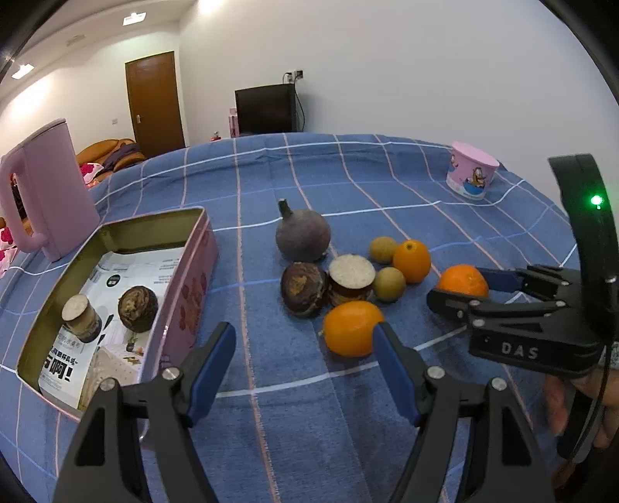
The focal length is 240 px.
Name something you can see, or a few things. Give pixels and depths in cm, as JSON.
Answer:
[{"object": "tin", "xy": [193, 279], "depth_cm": 16.1}, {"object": "smaller orange", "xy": [351, 328], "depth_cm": 13.0}]

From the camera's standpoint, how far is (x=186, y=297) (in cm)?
14.6

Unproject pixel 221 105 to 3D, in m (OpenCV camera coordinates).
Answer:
(-0.963, -1.874, 2.205)

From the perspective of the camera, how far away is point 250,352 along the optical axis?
0.146m

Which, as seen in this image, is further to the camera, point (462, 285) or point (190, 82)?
point (190, 82)

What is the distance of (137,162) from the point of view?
2296 mm

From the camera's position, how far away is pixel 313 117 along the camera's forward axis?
140.8cm

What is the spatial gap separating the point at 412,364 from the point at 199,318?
149 mm

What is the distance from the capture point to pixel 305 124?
1.483 m

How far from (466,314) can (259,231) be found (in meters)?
0.208

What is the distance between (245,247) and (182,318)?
0.110 m

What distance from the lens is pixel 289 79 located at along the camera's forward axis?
1.317 metres

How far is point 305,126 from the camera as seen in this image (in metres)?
1.497

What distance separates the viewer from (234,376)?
13.2cm

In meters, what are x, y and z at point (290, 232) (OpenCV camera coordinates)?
(-0.010, -0.026, 0.191)

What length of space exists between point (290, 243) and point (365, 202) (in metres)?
0.159

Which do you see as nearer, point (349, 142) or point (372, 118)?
point (349, 142)

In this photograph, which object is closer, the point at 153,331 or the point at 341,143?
the point at 153,331
